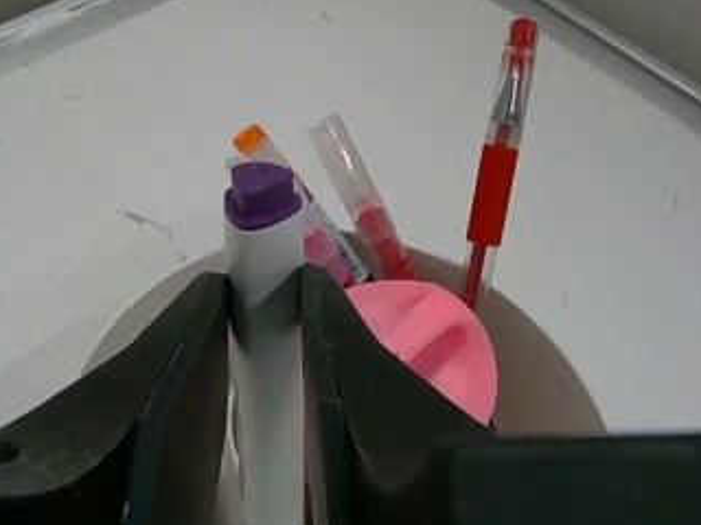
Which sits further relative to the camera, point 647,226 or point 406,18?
point 406,18

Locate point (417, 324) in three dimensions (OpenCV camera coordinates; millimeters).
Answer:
(13, 12, 175)

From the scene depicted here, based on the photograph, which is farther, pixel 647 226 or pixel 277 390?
pixel 647 226

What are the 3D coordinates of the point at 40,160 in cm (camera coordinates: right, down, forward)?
(-14.3, -4.7, 39.0)

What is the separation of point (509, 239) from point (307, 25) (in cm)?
17.0

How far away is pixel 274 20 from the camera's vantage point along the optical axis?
1.550 ft

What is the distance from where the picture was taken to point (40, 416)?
8.6 cm

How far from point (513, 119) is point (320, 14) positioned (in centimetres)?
25.6

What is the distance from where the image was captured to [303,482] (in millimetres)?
172

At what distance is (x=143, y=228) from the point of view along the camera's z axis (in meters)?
0.38

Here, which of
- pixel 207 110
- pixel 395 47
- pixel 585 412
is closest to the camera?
pixel 585 412

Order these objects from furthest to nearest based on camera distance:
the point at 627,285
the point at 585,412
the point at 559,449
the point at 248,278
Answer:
the point at 627,285 → the point at 585,412 → the point at 248,278 → the point at 559,449

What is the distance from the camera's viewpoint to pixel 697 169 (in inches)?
17.71

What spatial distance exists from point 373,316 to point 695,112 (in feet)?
1.26

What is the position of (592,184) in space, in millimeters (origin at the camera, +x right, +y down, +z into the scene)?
(119, -39, 432)

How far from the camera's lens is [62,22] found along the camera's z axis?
460 millimetres

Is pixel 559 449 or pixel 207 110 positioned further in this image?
pixel 207 110

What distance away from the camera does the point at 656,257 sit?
0.41m

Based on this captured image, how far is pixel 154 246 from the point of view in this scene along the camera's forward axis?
14.63 inches

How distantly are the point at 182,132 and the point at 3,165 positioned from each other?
0.09 meters

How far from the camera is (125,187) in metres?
0.39

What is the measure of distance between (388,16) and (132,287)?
0.756 feet
